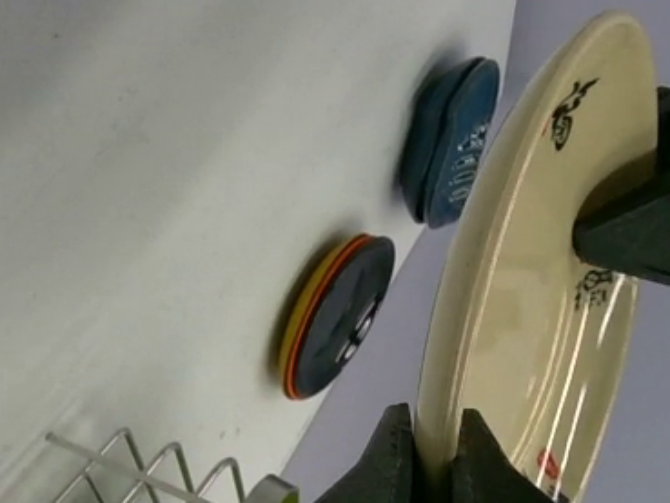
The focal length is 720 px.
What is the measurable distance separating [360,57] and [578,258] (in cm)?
30.3

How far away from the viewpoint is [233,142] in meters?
0.38

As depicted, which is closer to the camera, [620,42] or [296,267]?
[620,42]

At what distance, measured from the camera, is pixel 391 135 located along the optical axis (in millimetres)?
606

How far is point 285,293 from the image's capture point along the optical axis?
0.54 metres

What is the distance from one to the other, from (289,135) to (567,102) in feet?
0.93

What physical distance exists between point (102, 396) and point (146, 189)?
0.11 meters

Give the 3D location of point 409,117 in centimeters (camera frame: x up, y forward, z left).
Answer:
(11.5, 62.7, -6.6)

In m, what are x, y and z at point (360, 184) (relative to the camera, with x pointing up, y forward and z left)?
(0.053, 0.585, -0.022)

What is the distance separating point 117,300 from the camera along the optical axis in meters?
0.35

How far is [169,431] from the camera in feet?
1.49

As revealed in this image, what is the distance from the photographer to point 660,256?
0.21 meters

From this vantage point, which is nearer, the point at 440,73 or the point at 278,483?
the point at 278,483

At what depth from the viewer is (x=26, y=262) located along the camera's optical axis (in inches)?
11.23

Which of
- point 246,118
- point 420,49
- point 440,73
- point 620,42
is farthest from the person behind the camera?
point 440,73

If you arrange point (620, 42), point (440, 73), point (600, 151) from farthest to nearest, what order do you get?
point (440, 73) → point (600, 151) → point (620, 42)

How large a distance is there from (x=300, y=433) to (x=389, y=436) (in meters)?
0.62

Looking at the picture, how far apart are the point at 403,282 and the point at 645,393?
293mm

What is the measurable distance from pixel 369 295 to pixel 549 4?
43.8cm

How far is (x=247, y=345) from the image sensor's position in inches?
20.21

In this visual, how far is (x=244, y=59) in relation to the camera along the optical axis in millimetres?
361

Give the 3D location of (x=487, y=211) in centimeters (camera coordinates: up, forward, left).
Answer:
(0.7, 12.7, -2.8)
